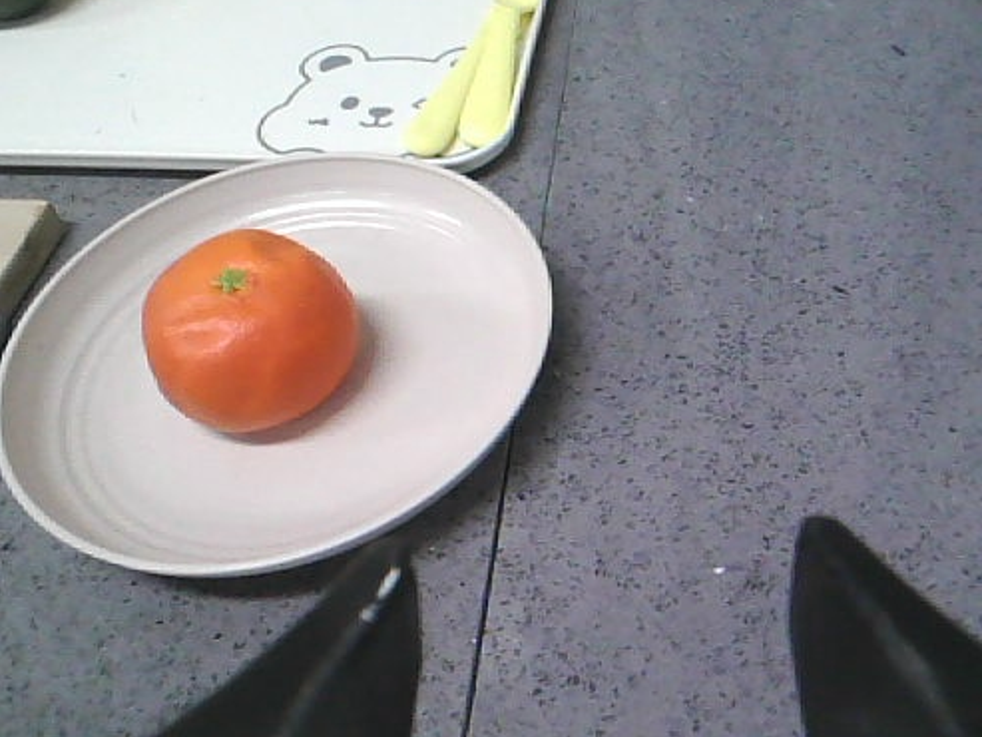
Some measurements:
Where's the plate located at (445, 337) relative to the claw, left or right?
To center on the plate located at (445, 337), the arm must translate left.
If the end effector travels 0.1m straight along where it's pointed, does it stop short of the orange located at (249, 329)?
yes
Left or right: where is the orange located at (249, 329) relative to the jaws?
With respect to the fingers, the orange located at (249, 329) is located on the left.
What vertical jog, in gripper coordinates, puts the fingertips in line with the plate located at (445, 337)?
In the tool frame, the vertical correction needed to align with the plate located at (445, 337) is 0.061m down.
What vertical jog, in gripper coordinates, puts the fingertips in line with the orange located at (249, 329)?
In the gripper frame, the vertical correction needed to align with the orange located at (249, 329) is 0.042m down.
